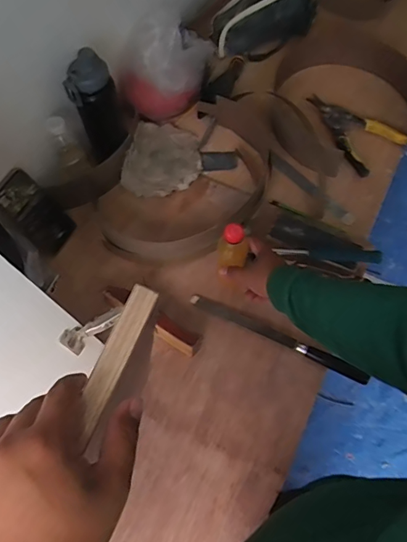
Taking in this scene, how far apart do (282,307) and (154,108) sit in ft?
2.031

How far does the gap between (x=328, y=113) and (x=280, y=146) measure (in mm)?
137

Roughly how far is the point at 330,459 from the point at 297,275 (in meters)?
0.917

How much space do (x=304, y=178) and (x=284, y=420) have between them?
1.612 feet

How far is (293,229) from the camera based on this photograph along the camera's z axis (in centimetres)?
88.0

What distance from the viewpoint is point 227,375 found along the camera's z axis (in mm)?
778

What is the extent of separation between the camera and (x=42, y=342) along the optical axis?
675mm

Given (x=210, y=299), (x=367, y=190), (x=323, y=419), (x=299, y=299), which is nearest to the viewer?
(x=299, y=299)

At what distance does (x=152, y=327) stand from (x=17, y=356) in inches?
9.36

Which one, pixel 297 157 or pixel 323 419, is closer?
pixel 297 157

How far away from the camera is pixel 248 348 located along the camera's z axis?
80.0cm

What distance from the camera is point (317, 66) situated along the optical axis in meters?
1.076

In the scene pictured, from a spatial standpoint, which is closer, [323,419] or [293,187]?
[293,187]

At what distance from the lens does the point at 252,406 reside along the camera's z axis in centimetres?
75.5

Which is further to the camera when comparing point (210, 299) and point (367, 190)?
point (367, 190)

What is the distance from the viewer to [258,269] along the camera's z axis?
2.304 ft

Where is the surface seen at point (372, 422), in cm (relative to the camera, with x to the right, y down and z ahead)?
(49.0, 44.1, 132.8)

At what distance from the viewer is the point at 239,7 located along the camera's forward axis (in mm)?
1096

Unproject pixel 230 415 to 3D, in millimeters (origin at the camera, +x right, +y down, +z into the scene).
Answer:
(44, 237, 752)

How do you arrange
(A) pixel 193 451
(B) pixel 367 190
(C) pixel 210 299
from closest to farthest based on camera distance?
(A) pixel 193 451, (C) pixel 210 299, (B) pixel 367 190

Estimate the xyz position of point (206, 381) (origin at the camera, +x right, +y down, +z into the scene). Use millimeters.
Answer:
(5, 188, 776)

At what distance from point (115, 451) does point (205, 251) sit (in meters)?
0.554

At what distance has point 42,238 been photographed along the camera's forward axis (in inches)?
33.74
